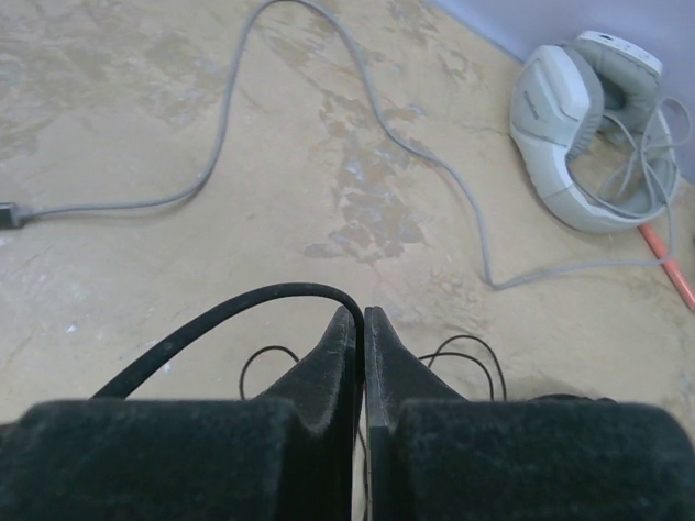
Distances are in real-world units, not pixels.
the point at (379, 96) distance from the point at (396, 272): 0.182 m
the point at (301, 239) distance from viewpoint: 0.416 m
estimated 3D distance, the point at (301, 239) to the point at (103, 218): 0.155 m
